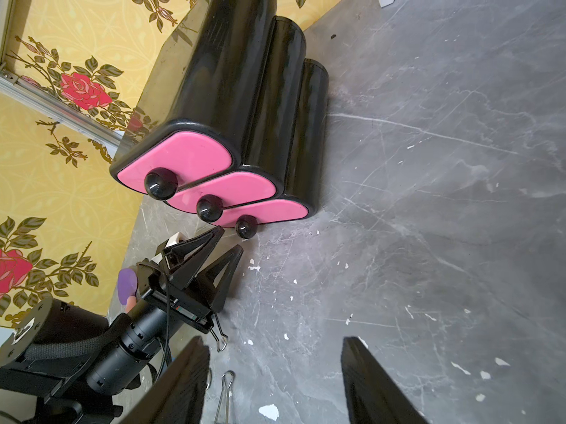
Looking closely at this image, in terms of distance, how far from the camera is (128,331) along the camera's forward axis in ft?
0.817

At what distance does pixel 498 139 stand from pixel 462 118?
0.120 feet

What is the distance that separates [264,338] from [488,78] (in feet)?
1.095

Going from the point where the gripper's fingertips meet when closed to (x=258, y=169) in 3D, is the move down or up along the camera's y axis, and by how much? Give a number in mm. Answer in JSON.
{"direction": "up", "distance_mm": 87}

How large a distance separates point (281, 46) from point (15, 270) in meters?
0.716

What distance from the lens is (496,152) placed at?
0.210 m

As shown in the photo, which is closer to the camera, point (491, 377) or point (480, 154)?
point (491, 377)

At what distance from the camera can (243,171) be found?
0.717 ft

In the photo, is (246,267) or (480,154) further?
(246,267)

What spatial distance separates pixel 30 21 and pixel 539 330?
0.862 m

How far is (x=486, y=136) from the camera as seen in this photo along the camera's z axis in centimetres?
21.8

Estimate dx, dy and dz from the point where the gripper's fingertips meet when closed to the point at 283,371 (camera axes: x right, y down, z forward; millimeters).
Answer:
(5, 104, 153)

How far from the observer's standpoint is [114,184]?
726 millimetres

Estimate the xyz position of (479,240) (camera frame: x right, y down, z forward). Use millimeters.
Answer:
(152, 21, 195)

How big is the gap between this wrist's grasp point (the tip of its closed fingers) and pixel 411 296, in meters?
0.159

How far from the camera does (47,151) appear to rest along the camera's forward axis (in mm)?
602

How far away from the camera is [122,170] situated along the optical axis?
244 millimetres

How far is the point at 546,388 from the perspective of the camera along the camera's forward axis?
0.150 m

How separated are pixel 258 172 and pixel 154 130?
9.3cm

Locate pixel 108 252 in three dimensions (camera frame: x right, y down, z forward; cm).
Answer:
(-51.2, 11.1, 67.0)

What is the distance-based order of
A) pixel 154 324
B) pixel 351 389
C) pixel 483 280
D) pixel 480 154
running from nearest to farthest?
pixel 351 389 < pixel 483 280 < pixel 480 154 < pixel 154 324

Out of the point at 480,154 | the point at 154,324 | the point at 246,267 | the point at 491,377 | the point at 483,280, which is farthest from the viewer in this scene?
the point at 246,267

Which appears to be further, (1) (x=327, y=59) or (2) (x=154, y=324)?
(1) (x=327, y=59)

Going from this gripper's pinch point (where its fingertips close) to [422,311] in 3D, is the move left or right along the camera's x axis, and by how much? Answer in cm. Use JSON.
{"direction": "right", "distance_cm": 11.6}

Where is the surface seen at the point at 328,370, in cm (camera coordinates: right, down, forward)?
(4.1, 13.7, 22.3)

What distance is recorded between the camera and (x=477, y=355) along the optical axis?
17.2 centimetres

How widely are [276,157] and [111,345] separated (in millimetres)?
255
